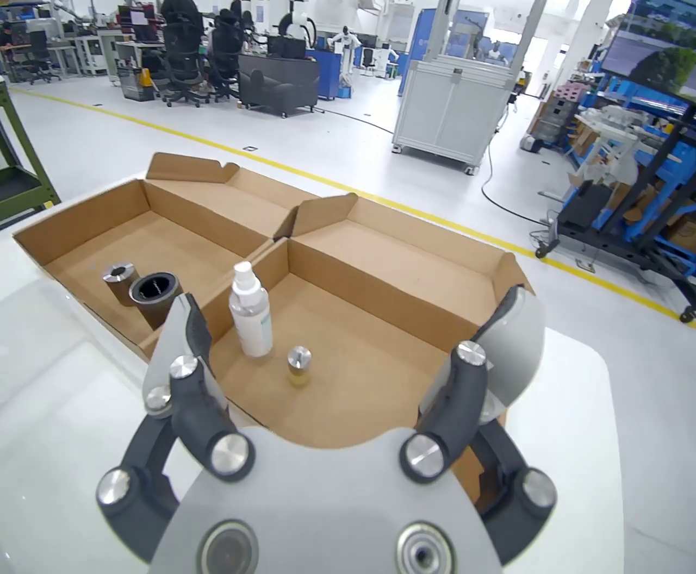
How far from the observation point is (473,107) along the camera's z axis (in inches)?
79.70

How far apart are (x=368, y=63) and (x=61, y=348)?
258.30 inches

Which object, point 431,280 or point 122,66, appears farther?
point 122,66

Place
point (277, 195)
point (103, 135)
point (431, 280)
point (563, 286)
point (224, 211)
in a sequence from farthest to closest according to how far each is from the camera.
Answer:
point (103, 135) → point (563, 286) → point (277, 195) → point (224, 211) → point (431, 280)

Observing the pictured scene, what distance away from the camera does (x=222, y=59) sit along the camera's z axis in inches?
130.16

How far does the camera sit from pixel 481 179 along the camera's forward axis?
2359mm

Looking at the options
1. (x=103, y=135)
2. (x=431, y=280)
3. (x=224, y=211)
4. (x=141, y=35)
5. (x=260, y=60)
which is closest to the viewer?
(x=431, y=280)

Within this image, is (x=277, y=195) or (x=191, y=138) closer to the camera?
(x=277, y=195)

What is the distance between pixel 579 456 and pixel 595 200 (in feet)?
5.897

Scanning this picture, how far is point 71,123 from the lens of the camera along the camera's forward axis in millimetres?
2456

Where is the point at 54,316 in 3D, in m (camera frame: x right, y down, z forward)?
(-0.346, 0.048, 0.298)

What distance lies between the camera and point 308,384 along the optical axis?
0.997ft

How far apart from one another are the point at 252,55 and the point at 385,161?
2146mm

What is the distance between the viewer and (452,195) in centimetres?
203.4

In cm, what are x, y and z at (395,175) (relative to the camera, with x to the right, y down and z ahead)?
(48.7, -86.4, 219.3)

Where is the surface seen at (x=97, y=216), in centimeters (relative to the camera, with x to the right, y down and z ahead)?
(-41.3, -10.4, 42.9)

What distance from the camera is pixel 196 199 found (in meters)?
0.441

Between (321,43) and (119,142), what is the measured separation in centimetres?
322.1

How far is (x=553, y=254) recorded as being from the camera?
5.248ft

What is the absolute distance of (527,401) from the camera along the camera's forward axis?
1.038ft

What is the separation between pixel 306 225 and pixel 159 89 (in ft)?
14.381

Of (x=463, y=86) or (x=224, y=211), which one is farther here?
(x=463, y=86)

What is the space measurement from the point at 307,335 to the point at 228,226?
22.0 centimetres
